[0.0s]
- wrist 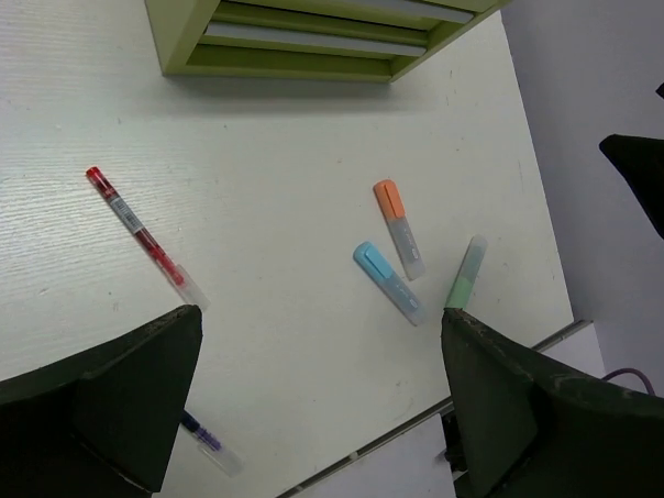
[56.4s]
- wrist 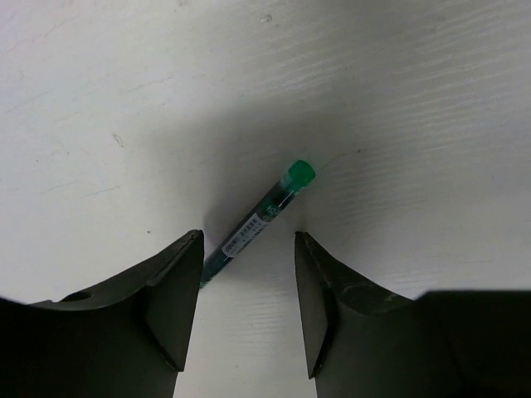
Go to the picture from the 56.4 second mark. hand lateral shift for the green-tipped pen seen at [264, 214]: Right by 0.7 centimeters
